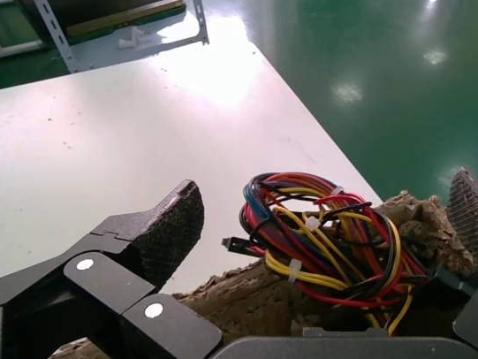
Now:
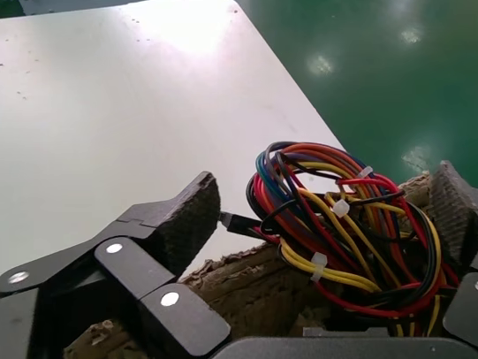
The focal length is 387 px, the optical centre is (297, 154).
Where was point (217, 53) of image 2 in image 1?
[238, 93]
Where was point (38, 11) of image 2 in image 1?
[80, 68]
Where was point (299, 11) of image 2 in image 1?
[319, 44]
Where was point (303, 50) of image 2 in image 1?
[326, 81]
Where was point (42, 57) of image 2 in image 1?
[84, 110]
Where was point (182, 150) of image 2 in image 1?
[208, 186]
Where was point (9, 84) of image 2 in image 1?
[56, 136]
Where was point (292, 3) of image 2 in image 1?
[313, 37]
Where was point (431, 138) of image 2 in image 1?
[460, 157]
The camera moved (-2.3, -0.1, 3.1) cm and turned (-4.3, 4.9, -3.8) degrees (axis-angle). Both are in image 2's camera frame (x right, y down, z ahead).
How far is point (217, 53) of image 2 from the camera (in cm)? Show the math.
Same point in image 1: (238, 93)
Lens distortion: small
With the camera's turn undone = (238, 93) rotated by (4.3, -4.9, 3.8) degrees = (208, 56)
Shift in x = 208 − 217 = -9 px, too small to triangulate
Depth by eye ≈ 67.8 cm
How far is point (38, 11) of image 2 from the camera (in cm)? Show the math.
Same point in image 1: (80, 68)
Lens distortion: small
With the camera's turn undone = (80, 68) rotated by (4.3, -4.9, 3.8) degrees = (37, 15)
Shift in y = 15 − 11 = 4 px, too small to triangulate
Depth by eye ≈ 114.2 cm
